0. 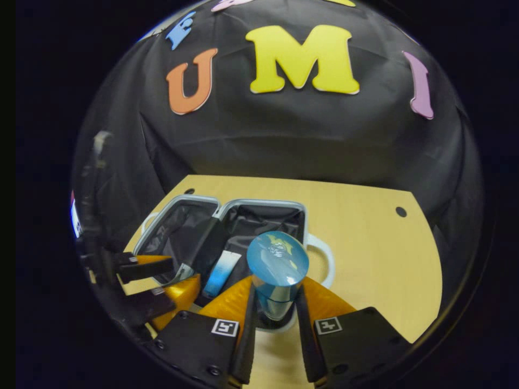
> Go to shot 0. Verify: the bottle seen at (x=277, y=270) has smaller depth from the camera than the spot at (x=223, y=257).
yes
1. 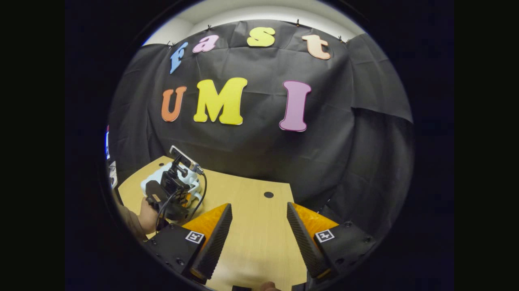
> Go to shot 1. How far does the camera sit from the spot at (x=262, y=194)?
73.7 cm from the camera.
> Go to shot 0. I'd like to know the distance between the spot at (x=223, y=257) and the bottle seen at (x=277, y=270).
That's roughly 33.6 cm.
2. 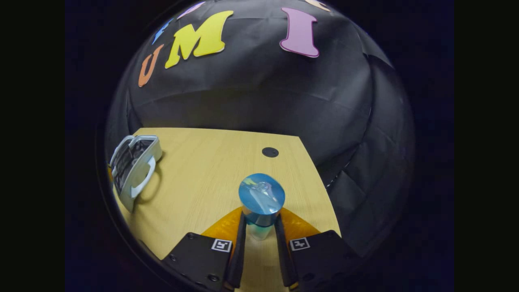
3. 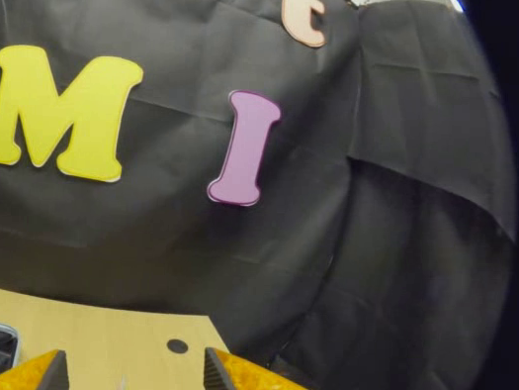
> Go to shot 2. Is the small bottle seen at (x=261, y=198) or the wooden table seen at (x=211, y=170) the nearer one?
The small bottle is nearer the lens.
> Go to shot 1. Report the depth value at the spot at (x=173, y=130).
I'd say 86.5 cm.
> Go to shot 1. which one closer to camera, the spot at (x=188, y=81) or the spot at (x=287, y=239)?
The spot at (x=287, y=239), I think.
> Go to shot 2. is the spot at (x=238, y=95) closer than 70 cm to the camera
yes
